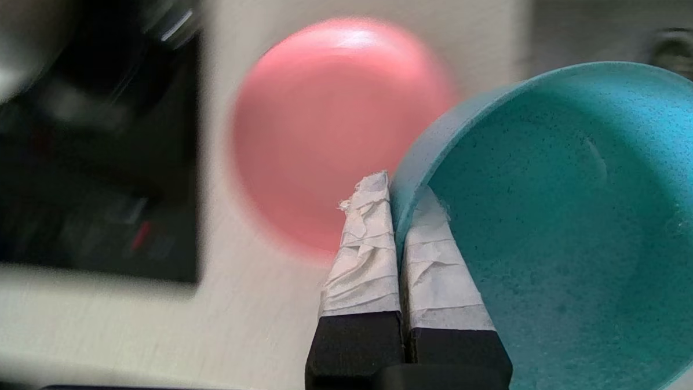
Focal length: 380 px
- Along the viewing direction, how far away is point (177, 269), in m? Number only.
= 0.375
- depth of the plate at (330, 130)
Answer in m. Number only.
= 0.340
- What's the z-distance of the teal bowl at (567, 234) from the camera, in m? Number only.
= 0.182
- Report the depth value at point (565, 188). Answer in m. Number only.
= 0.180
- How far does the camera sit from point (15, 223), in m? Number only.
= 0.405
